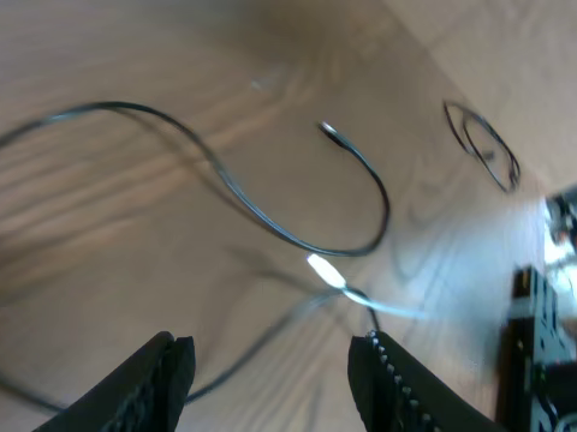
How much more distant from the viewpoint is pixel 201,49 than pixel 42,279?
7.0 inches.
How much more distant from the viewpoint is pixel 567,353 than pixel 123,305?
9.9 inches.
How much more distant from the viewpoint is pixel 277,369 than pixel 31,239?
2.2 inches.
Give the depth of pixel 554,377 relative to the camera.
15.8 inches.
